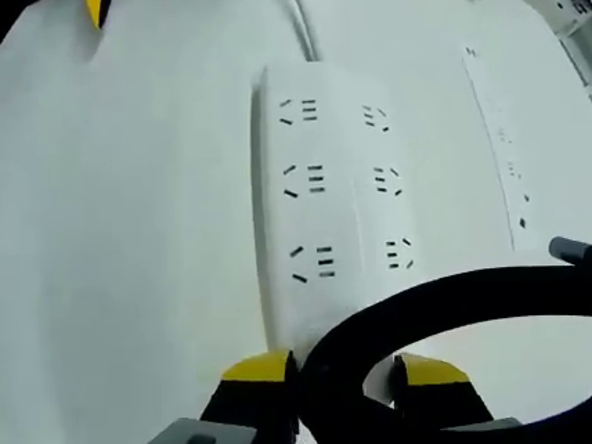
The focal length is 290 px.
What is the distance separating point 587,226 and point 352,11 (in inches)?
17.34

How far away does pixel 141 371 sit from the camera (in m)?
0.141

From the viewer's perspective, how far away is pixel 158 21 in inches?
7.64

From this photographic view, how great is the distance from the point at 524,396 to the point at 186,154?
0.373 meters

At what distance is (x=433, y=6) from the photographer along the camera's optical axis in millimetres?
294

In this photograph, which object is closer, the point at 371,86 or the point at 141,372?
the point at 141,372

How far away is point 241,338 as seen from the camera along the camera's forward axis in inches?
6.48

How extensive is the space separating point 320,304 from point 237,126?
13.0cm

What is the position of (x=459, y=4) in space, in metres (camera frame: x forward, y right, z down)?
(0.319, 0.242, -0.360)

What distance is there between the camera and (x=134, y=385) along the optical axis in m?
0.138

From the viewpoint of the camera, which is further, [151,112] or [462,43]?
[462,43]

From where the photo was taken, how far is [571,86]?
0.389 metres

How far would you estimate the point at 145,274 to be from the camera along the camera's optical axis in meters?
0.157

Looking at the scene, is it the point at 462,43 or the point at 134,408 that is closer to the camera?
the point at 134,408

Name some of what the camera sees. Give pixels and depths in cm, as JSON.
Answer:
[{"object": "power strip", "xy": [324, 209], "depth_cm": 16.2}]

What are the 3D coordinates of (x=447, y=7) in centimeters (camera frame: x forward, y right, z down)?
(30.3, 20.4, -32.5)

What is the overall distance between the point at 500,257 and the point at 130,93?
13.19 inches

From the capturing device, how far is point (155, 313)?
0.153m
